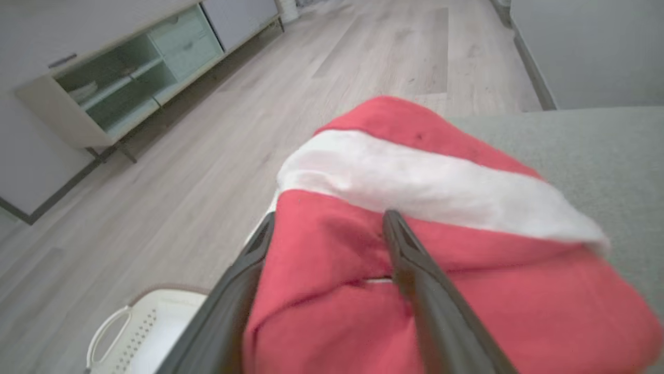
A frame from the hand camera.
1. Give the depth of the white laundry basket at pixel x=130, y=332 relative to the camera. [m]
0.500
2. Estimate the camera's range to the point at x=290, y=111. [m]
1.251
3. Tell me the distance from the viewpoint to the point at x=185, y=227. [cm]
88.1
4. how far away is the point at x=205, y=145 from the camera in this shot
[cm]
124.5
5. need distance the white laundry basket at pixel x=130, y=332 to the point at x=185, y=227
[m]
0.431
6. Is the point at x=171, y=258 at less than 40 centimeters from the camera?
Nope
